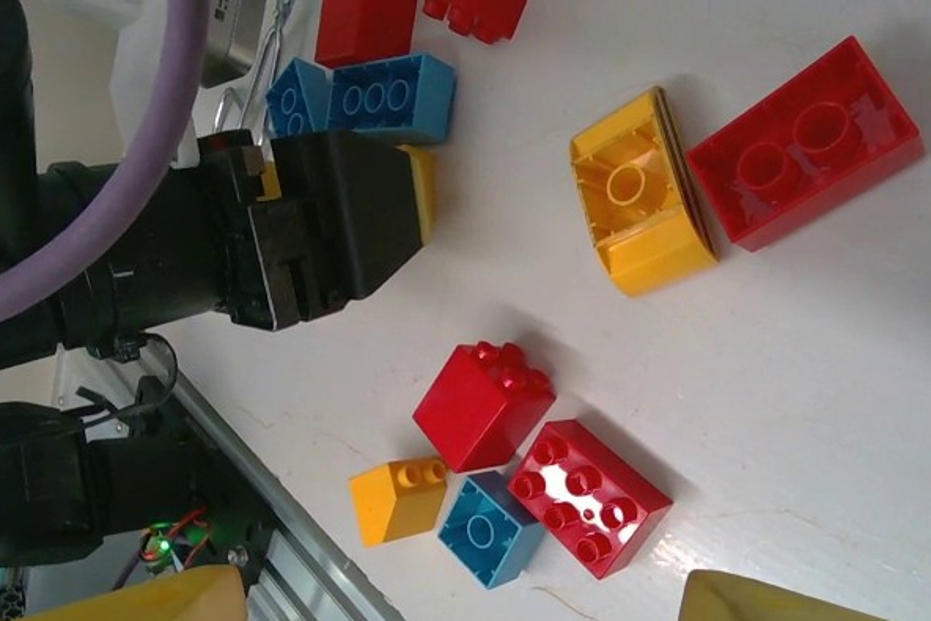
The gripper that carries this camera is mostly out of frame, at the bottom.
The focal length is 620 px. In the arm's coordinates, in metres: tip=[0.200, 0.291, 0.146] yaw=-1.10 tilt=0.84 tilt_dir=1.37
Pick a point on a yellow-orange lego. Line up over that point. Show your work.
Yellow-orange lego: at (631, 169)
Where the gripper would land: (741, 490)
Error right in the picture ≈ -0.027 m
Error up in the picture ≈ 0.102 m
Picture right, in the arm's axes = (cos(yaw), sin(yaw)) = (cos(-1.10), sin(-1.10)) = (0.454, -0.891)
Picture up, in the arm's axes = (-sin(yaw), cos(yaw)) = (0.891, 0.454)
Move = error right × picture right + error up × picture up = -0.027 × (0.454, -0.891) + 0.102 × (0.891, 0.454) = (0.079, 0.070) m
Goal = tip + move = (0.200, 0.291) + (0.079, 0.070) = (0.279, 0.361) m
Distance to move = √(0.079² + 0.070²) = 0.106 m
Lined up to begin with (within 0.02 m)? 0.106 ≥ 0.02, so no
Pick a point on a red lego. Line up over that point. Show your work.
Red lego: at (829, 134)
Where the gripper would land: (741, 490)
Error right in the picture ≈ 0.028 m
Error up in the picture ≈ 0.100 m
Picture right, in the arm's axes = (cos(yaw), sin(yaw)) = (cos(-1.10), sin(-1.10)) = (0.454, -0.891)
Picture up, in the arm's axes = (-sin(yaw), cos(yaw)) = (0.891, 0.454)
Move = error right × picture right + error up × picture up = 0.028 × (0.454, -0.891) + 0.100 × (0.891, 0.454) = (0.102, 0.020) m
Goal = tip + move = (0.200, 0.291) + (0.102, 0.020) = (0.302, 0.311) m
Distance to move = √(0.102² + 0.020²) = 0.104 m
Lined up to begin with (within 0.02 m)? 0.104 ≥ 0.02, so no
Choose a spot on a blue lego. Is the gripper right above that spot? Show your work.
Blue lego: at (494, 535)
Where the gripper would land: (741, 490)
Error right in the picture ≈ -0.084 m
Error up in the picture ≈ -0.024 m
Picture right, in the arm's axes = (cos(yaw), sin(yaw)) = (cos(-1.10), sin(-1.10)) = (0.454, -0.891)
Picture up, in the arm's axes = (-sin(yaw), cos(yaw)) = (0.891, 0.454)
Move = error right × picture right + error up × picture up = -0.084 × (0.454, -0.891) + (-0.024) × (0.891, 0.454) = (-0.060, 0.064) m
Goal = tip + move = (0.200, 0.291) + (-0.060, 0.064) = (0.140, 0.355) m
Distance to move = √((-0.060)² + 0.064²) = 0.088 m
Lined up (within 0.02 m)? 0.088 ≥ 0.02, so no
